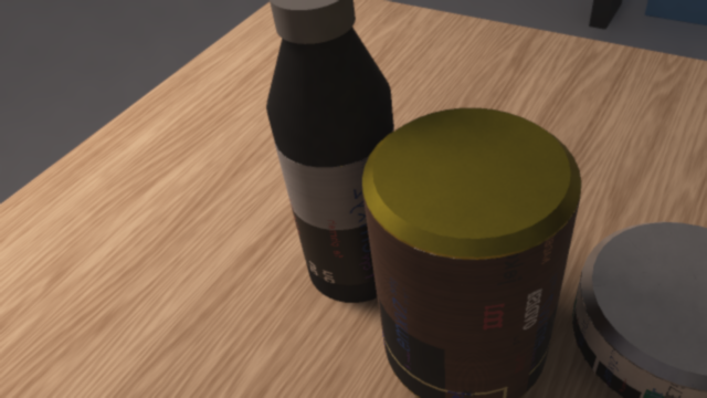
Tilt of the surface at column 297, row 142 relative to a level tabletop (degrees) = 90
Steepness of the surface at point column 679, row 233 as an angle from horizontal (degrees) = 0
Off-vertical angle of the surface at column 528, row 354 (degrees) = 0
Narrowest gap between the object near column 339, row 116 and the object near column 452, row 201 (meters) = 0.01
